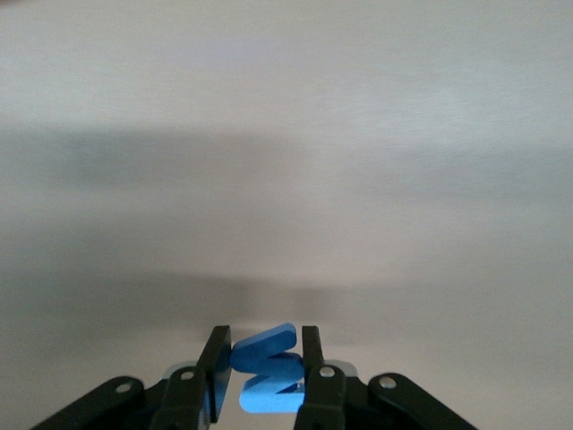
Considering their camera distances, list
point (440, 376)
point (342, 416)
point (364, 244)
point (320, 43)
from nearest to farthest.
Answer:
point (342, 416) → point (320, 43) → point (364, 244) → point (440, 376)

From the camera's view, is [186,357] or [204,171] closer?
[204,171]

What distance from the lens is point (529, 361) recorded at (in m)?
0.23

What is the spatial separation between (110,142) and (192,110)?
0.163 feet

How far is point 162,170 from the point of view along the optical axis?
19.5 centimetres

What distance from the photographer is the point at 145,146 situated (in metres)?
0.19

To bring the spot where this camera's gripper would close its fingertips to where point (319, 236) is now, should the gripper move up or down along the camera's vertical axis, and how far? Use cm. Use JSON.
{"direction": "up", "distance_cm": 4.8}

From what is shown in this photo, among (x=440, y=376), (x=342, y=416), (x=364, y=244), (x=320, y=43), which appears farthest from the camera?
(x=440, y=376)

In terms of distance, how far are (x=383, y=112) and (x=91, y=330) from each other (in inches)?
8.60

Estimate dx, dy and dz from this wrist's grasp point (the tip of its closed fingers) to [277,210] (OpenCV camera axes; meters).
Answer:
(0.005, -0.063, 0.037)

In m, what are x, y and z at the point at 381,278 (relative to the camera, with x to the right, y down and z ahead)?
(0.057, 0.038, 0.211)

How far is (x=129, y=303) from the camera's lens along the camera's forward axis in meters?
0.21

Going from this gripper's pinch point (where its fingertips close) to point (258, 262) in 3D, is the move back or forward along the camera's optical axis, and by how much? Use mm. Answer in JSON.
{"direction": "forward", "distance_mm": 43}

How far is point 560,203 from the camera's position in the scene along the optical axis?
204 millimetres

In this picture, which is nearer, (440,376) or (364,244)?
(364,244)

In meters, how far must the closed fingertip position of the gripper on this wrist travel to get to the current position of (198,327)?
0.07

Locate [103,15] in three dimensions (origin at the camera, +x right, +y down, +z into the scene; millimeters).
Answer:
(-96, -104, 178)

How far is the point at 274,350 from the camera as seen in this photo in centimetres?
14.5

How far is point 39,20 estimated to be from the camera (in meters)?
0.18

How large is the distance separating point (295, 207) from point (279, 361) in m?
0.09

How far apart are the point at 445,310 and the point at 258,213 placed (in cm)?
13.2

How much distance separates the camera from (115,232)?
7.95 inches

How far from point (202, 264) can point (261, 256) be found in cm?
3.6

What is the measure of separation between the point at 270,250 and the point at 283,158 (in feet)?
0.18

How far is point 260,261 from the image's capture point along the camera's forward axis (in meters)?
0.21

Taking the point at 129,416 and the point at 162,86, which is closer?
the point at 129,416

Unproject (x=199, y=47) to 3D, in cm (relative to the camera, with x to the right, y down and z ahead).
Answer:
(-4.7, -9.0, 18.2)
